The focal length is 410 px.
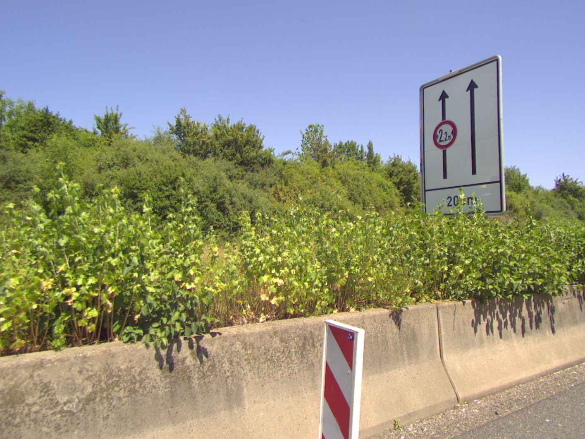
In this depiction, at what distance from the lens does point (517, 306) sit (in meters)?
4.97

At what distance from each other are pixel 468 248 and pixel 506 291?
23.9 inches

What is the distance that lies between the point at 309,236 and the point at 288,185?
28.4 metres

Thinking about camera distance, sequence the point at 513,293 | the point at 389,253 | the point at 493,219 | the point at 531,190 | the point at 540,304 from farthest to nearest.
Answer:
the point at 531,190 > the point at 493,219 > the point at 540,304 > the point at 513,293 > the point at 389,253

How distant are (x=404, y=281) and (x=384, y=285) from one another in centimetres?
17

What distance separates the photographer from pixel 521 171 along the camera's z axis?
6020 cm

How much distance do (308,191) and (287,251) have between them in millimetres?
30173

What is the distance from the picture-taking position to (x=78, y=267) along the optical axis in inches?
84.3

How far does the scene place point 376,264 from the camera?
3726 millimetres

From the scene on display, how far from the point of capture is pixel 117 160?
26.4 m

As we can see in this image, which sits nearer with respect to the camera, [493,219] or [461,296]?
[461,296]

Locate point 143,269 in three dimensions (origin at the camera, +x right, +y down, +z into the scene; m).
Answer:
(-0.91, 0.29, 2.41)

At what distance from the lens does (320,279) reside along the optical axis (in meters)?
3.30

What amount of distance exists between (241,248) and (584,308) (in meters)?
4.78

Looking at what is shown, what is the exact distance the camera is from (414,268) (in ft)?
13.1

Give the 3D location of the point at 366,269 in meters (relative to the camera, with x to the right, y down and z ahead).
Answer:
(0.60, 0.40, 3.45)

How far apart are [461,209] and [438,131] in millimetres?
1197

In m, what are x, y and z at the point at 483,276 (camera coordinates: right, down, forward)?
(2.01, 0.58, 4.51)

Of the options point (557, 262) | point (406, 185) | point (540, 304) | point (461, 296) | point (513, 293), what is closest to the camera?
point (461, 296)

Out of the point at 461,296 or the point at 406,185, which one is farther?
the point at 406,185

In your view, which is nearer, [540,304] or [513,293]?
[513,293]

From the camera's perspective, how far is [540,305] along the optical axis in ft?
16.0

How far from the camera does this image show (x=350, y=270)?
331cm
